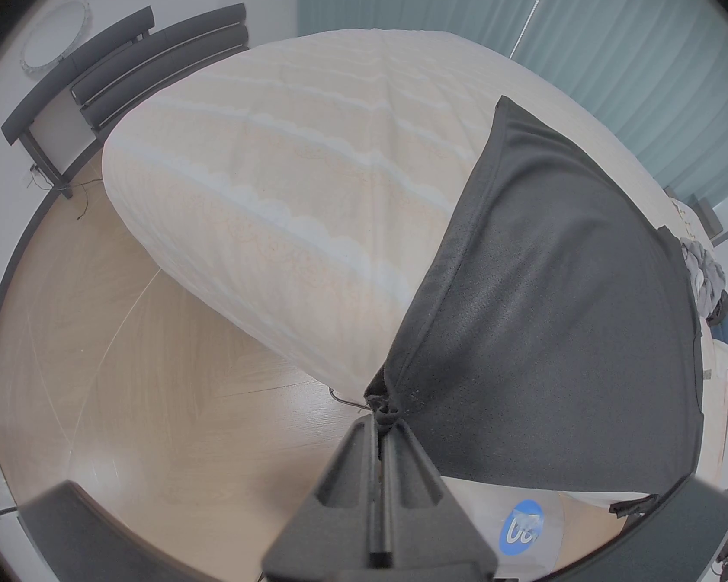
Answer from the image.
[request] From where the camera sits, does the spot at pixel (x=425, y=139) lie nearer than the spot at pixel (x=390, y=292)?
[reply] No
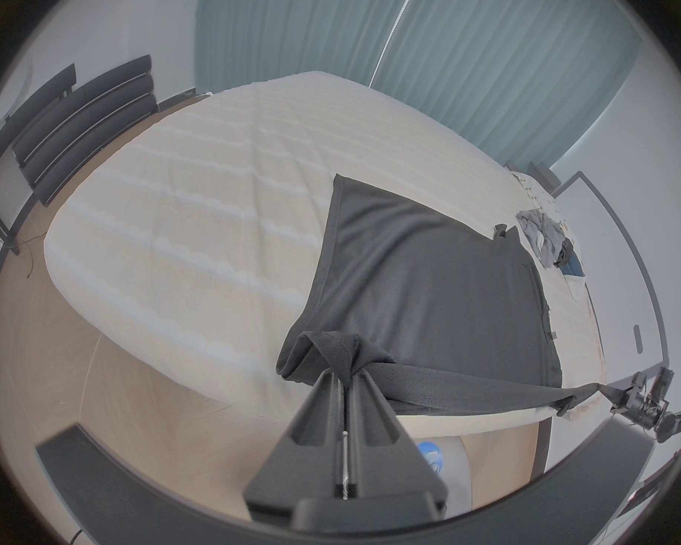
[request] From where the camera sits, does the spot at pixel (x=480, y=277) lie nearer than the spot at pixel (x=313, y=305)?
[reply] No
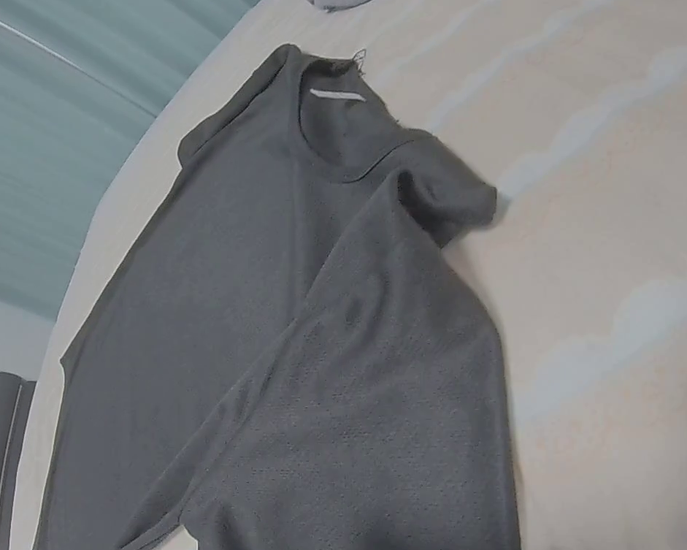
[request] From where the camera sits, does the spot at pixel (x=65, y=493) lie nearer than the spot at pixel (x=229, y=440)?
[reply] No
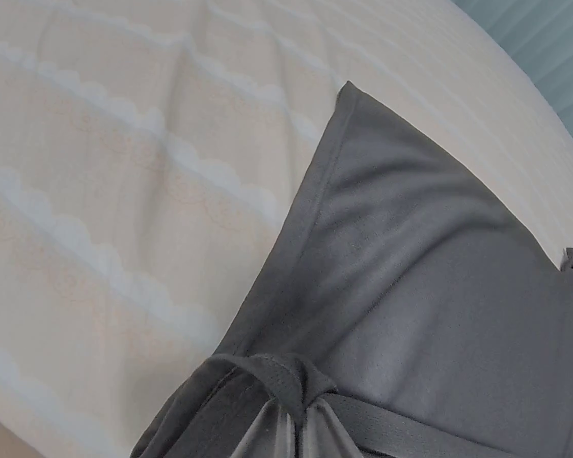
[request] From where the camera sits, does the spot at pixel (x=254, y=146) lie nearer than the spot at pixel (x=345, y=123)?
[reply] Yes
